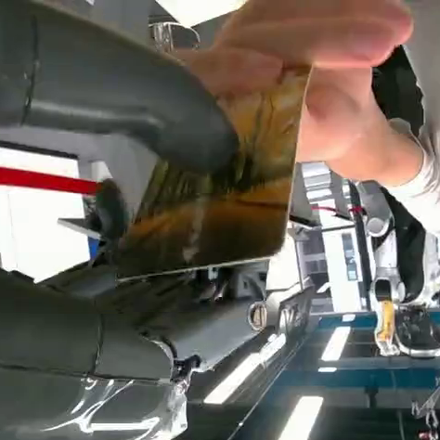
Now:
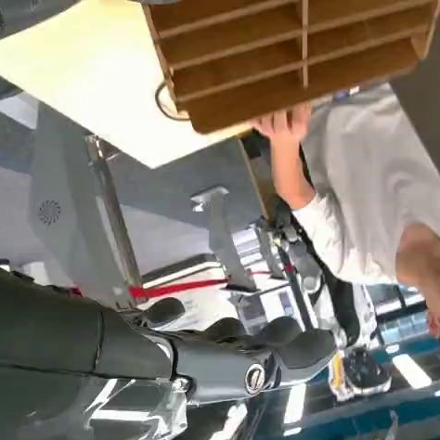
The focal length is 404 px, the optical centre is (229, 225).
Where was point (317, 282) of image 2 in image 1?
[384, 226]
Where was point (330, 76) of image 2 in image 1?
out of view
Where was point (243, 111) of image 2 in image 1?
out of view
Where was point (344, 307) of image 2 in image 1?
[410, 259]
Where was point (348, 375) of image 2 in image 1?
[398, 332]
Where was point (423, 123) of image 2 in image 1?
out of view
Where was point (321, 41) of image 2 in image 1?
out of view
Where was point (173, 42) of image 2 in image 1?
out of view
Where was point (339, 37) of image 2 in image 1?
out of view
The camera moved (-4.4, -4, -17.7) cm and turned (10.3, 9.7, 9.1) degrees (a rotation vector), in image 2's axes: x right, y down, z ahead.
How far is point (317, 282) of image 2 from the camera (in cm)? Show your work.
Same point in image 1: (384, 226)
Lens distortion: small
Corrected for the turn = (384, 226) rotated by (-10.3, -9.7, -9.1) degrees = (315, 279)
Shift in y = 279 − 282 = -3 px, too small to triangulate
Estimated depth ≈ 186.2 cm
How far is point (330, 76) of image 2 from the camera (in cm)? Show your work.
Same point in image 1: out of view, so can't triangulate
Estimated depth ≈ 32.4 cm
